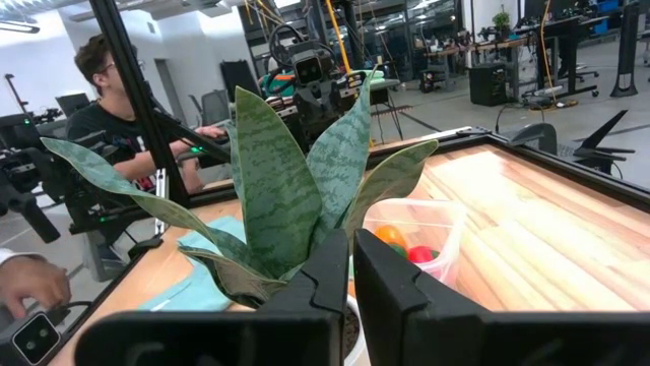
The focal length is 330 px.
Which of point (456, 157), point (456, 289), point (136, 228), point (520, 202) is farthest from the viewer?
point (136, 228)

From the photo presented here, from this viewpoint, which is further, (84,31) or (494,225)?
(84,31)

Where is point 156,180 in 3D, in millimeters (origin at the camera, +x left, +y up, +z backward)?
(368, 10, -733)

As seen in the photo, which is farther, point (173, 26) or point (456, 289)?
point (173, 26)

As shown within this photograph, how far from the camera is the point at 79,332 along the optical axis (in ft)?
1.37

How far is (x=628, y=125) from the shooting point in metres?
2.75

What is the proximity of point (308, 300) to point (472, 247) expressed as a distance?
40.0cm

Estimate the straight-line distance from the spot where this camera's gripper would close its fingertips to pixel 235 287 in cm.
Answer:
8.9

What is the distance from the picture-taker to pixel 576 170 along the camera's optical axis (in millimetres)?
510

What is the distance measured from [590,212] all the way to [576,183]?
100mm

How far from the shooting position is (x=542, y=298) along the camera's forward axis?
31.0cm

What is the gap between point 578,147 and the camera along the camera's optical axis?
38.65 inches

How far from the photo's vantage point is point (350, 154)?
8.35 inches

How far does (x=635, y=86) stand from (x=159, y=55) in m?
5.52

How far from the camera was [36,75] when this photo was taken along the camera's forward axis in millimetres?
3786

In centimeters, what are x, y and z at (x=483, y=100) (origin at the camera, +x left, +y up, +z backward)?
(-205.3, 107.5, -417.9)

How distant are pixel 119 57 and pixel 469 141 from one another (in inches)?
30.41

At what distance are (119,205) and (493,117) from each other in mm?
3584

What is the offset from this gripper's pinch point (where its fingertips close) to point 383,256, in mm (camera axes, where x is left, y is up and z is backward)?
(-5, 0, 25)

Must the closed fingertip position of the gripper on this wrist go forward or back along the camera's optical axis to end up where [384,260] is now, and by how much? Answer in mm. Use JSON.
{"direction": "back", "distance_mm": 28}

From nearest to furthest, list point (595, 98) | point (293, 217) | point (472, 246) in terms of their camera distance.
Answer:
point (293, 217) → point (472, 246) → point (595, 98)

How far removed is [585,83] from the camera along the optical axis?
3913 millimetres

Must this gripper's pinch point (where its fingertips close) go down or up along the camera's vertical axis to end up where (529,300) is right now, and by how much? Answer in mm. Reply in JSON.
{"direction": "down", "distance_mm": 92}

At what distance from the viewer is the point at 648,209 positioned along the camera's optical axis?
0.40 meters

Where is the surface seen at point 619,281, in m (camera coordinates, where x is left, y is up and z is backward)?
(-0.282, -0.091, -0.311)

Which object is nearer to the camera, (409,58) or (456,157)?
(456,157)

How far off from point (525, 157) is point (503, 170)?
6.7 cm
